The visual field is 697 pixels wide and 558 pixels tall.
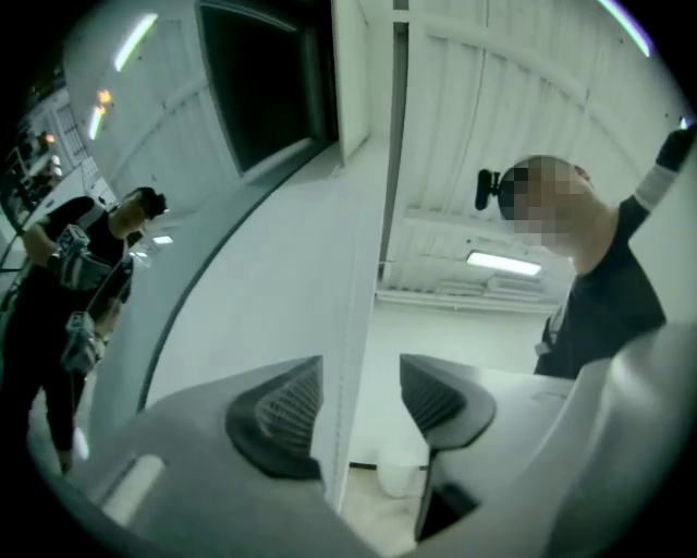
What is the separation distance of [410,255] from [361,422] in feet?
7.712

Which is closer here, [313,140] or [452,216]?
[313,140]

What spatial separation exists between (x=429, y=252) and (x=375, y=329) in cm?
140.4

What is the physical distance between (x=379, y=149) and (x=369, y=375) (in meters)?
2.481

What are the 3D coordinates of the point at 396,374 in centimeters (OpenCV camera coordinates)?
(60.9, 139.9, 212.0)

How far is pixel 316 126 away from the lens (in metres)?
0.801

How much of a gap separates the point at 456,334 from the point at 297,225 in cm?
292.5

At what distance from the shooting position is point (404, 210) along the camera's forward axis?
1.544m

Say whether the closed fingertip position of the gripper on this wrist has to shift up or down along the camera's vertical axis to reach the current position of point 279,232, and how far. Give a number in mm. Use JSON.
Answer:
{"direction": "up", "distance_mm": 150}

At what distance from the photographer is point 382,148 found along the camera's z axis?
2.360 feet

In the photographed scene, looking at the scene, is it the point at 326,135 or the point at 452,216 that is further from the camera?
the point at 452,216

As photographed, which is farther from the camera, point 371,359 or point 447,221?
point 371,359

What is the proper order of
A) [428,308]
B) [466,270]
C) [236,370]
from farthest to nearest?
[428,308]
[466,270]
[236,370]

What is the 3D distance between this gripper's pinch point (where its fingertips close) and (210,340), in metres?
0.248

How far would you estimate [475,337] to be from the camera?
7.594ft

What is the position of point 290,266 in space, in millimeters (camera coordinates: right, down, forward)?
(-113, -19, 276)

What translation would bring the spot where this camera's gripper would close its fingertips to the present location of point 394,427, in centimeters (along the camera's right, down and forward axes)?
(53.1, 197.3, 160.1)

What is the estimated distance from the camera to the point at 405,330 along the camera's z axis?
2.466 metres

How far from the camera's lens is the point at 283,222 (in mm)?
350

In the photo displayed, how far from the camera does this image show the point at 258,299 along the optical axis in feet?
0.781

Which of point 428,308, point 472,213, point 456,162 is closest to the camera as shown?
point 456,162

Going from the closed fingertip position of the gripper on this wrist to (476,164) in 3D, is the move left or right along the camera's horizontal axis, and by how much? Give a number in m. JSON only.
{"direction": "right", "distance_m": 1.062}

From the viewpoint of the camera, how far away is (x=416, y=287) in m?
2.726

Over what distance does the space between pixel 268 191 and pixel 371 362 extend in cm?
238.1

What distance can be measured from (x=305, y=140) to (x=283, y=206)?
863mm

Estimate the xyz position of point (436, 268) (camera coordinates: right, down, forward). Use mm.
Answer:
(1199, -128, 2264)

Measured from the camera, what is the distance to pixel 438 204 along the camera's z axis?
1487 millimetres
